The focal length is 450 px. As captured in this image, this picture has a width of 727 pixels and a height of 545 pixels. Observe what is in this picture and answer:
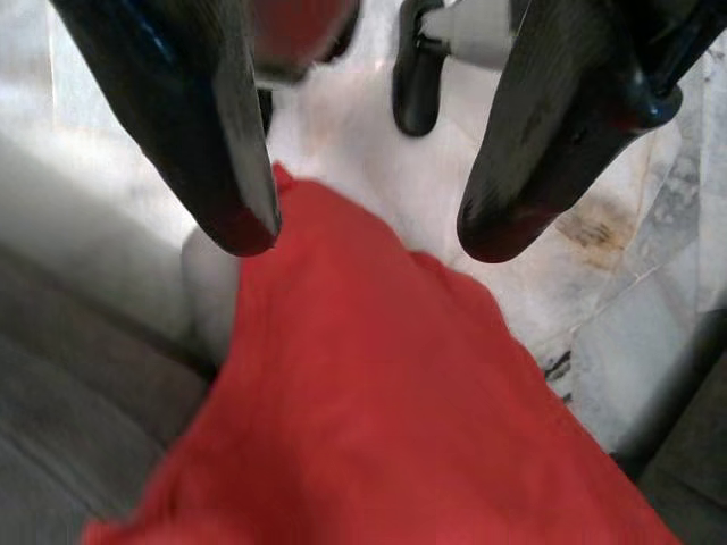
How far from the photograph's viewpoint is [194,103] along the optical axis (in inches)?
2.21

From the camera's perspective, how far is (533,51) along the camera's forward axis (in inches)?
2.65

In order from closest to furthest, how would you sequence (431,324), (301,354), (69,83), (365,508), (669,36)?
(669,36), (365,508), (301,354), (431,324), (69,83)

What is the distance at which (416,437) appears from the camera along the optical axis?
18.9cm

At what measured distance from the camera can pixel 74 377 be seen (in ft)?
0.81

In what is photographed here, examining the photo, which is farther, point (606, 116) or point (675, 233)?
point (675, 233)

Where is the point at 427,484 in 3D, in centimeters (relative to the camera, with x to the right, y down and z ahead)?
(2.3, 8.1, 17.1)

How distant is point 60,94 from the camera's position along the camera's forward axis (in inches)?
21.03

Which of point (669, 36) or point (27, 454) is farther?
point (27, 454)

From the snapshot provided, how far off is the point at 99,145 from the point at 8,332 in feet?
1.27

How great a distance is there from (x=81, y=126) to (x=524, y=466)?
60.3 centimetres

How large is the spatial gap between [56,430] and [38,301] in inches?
4.28

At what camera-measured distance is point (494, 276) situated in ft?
2.36

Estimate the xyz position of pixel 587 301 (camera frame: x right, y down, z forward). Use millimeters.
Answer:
(382, 51, 778)

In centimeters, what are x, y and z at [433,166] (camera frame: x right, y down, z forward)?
(9.7, -15.6, 66.2)

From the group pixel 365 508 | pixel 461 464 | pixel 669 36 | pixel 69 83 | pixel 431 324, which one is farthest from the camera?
pixel 69 83

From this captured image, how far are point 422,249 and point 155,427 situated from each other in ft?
1.58

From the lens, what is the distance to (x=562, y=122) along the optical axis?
62 millimetres

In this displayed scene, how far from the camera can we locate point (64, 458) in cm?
21.6

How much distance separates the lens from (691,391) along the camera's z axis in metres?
0.86

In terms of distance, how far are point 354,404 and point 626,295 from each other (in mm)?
766

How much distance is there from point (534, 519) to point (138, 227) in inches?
22.00

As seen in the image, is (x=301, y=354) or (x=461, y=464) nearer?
(x=461, y=464)
